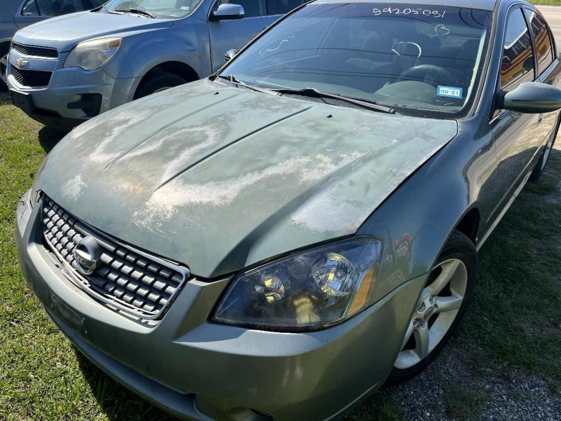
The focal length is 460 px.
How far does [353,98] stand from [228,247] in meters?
1.29

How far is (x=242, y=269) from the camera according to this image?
1427mm

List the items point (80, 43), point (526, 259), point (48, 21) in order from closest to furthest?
point (526, 259) < point (80, 43) < point (48, 21)

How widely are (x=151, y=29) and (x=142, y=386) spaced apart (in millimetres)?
3626

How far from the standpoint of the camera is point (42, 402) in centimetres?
192

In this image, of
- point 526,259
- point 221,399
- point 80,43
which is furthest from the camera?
point 80,43

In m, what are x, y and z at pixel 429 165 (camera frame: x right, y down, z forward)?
(0.58, -0.18, 1.79)

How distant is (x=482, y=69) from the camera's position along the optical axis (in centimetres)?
231

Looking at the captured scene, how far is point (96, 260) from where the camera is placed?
5.27 ft

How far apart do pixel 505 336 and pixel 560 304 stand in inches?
20.0

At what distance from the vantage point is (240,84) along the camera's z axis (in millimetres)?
2736

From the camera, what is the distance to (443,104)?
7.36 feet

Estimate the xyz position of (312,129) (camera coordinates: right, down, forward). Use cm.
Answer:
(14, -37, 207)

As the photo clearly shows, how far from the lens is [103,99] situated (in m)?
4.07

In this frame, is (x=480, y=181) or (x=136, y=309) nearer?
(x=136, y=309)

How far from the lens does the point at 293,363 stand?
4.42 feet

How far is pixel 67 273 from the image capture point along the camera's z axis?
175cm

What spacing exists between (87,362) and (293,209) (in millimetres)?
1312

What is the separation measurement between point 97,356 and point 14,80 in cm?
384

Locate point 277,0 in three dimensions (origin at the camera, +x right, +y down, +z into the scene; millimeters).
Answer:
(-38, -2418, 5250)

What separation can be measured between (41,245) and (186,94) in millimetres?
1207

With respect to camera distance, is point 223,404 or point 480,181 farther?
point 480,181

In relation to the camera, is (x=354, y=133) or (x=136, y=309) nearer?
(x=136, y=309)
